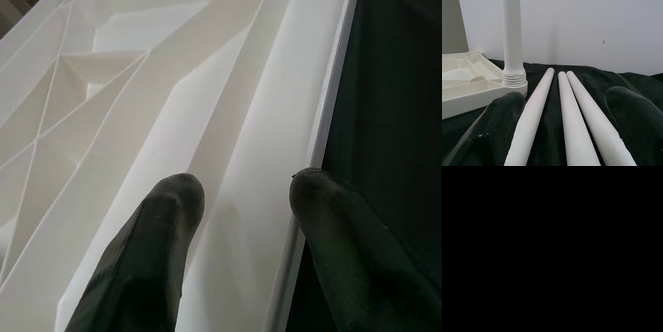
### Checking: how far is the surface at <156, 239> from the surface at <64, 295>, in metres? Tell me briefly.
My estimate is 0.114 meters.

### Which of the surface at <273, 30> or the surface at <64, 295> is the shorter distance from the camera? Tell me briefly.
The surface at <64, 295> is closer.

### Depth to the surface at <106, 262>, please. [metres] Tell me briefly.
I'd estimate 0.063 meters.

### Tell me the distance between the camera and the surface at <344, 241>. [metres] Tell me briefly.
About 0.064 meters from the camera.

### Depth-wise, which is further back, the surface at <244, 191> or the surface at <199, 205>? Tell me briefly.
It's the surface at <244, 191>.

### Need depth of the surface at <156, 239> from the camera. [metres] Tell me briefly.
Around 0.061 meters.

